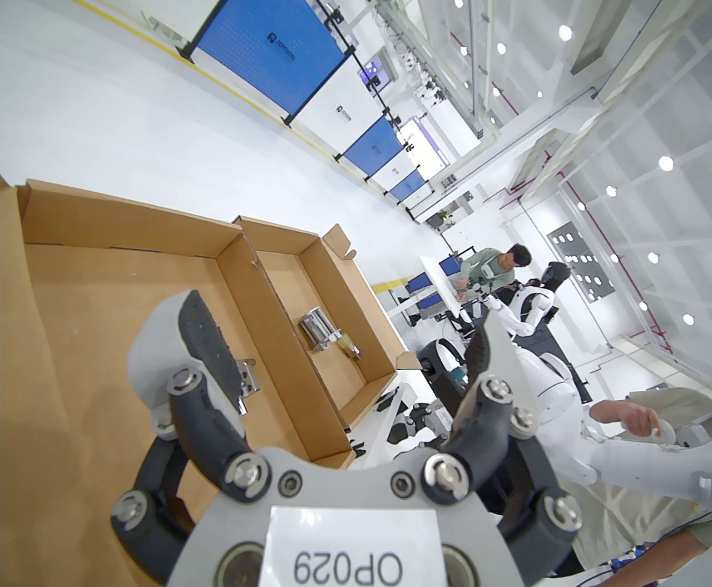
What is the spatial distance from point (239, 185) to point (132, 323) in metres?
1.801

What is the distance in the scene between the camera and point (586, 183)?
229.99 inches

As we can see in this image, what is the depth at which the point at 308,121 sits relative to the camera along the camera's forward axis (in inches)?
129.85

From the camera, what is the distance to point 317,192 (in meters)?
2.838

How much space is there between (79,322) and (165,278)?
9.8cm

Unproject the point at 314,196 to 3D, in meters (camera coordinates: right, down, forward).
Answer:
(-0.315, -1.056, 2.718)

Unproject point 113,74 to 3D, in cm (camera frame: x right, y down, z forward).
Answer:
(-128.0, -124.6, 132.2)

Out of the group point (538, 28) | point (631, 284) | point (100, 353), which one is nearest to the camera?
point (100, 353)

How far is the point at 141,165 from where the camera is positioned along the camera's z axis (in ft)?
3.973

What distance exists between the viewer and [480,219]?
6.571 metres

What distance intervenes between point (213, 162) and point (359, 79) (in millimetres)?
2469

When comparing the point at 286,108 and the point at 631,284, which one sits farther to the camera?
the point at 631,284

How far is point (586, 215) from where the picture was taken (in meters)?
6.062

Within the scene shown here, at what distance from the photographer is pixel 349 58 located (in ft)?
9.177

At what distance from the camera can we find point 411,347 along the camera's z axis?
2.730m

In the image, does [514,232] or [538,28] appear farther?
[514,232]

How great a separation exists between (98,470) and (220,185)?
175.2cm

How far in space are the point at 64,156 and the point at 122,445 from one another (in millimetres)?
1345

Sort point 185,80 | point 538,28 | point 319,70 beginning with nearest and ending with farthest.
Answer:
1. point 185,80
2. point 319,70
3. point 538,28

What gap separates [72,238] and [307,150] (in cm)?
357.9

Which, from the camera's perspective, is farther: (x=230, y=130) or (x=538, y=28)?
(x=538, y=28)

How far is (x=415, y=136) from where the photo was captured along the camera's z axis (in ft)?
19.202

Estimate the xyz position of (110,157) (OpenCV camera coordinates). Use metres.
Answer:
(-1.030, -0.622, 1.094)
